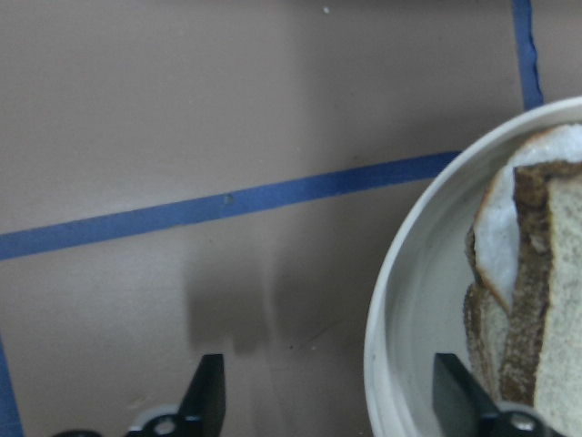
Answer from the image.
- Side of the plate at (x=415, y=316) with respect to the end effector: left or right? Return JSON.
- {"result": "right"}
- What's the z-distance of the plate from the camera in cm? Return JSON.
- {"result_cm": 18}
